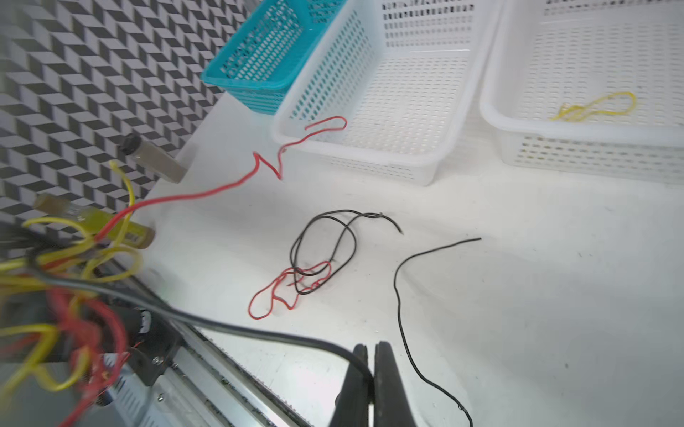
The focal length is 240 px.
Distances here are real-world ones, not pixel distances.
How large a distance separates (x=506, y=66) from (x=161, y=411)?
2.078 ft

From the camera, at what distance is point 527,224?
284mm

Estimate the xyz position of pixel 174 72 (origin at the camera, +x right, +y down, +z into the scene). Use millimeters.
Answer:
(-472, -348, 603)

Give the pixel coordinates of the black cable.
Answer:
[259,332]

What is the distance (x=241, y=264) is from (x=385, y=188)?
0.929 ft

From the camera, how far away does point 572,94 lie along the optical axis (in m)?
0.331

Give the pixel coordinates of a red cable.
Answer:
(207,193)

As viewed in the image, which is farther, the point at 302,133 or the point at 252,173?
the point at 252,173

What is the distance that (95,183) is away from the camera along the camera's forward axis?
1.744ft

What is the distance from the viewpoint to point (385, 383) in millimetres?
67

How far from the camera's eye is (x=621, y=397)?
7.68 inches

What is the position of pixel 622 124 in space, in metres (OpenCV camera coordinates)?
(0.323, -0.111, 0.296)

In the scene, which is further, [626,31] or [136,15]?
[136,15]

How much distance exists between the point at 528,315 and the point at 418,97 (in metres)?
0.370

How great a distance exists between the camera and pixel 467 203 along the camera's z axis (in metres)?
0.326

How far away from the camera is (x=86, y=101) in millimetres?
496

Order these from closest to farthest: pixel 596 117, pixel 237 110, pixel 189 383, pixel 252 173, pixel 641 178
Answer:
pixel 641 178, pixel 596 117, pixel 189 383, pixel 252 173, pixel 237 110

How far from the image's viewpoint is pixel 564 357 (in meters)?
0.220

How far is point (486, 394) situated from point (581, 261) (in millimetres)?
161
